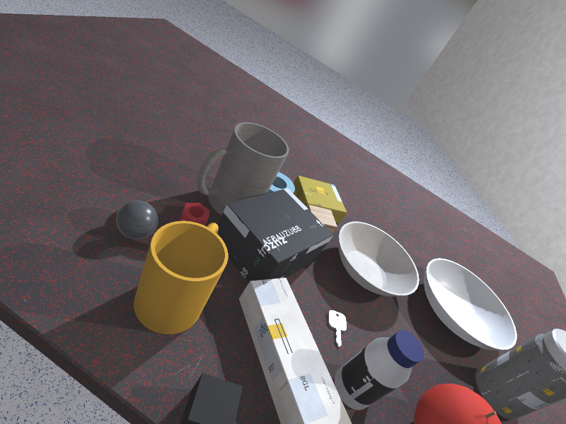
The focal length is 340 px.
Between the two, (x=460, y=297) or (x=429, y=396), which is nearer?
(x=429, y=396)

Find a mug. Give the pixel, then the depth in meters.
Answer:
(243, 165), 0.416 meters

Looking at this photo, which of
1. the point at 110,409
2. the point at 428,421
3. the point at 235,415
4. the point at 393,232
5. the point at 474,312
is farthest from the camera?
the point at 110,409

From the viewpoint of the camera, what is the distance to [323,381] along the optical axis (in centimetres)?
31.1

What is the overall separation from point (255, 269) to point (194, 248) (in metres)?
0.09

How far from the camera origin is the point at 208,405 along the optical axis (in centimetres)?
25.7

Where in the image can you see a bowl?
(376, 260)

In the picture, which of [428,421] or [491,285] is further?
[491,285]

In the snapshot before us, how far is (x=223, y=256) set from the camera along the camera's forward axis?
1.003 ft

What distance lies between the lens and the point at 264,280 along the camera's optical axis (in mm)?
368

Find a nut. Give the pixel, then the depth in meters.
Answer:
(196, 212), 0.442 meters

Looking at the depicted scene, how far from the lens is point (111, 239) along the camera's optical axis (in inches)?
14.40

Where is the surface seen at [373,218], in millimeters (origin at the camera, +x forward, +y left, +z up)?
(642, -172, -13)

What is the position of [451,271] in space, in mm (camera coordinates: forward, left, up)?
(576, -288, -102)

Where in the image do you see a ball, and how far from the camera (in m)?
(136, 220), 0.352 m

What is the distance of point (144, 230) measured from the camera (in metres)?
0.36

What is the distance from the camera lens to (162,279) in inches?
10.63

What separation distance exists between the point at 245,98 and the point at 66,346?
645 mm

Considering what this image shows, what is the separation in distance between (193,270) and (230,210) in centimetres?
8.3

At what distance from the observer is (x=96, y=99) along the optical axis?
536 millimetres

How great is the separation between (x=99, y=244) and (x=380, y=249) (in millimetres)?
401
